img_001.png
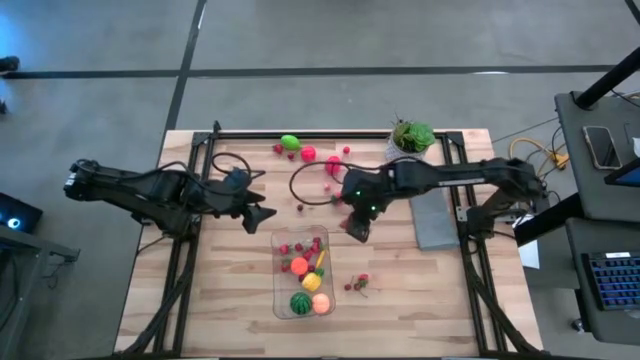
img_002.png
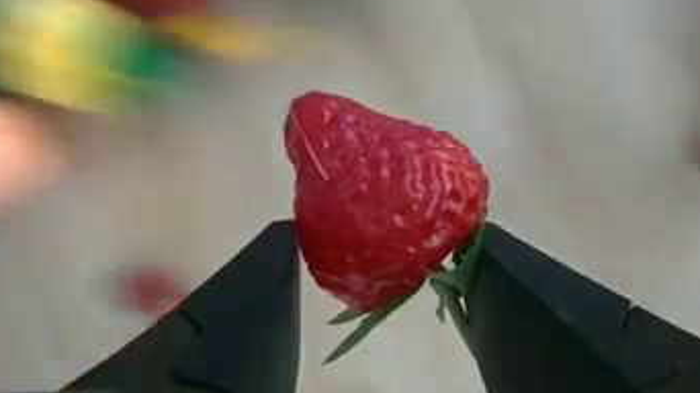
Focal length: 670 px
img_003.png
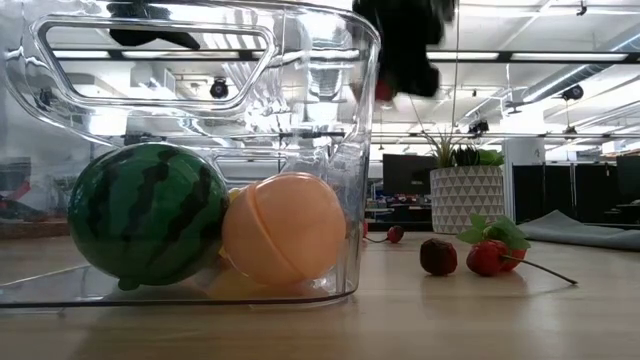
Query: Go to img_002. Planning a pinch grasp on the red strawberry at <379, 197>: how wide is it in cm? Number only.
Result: 2.7
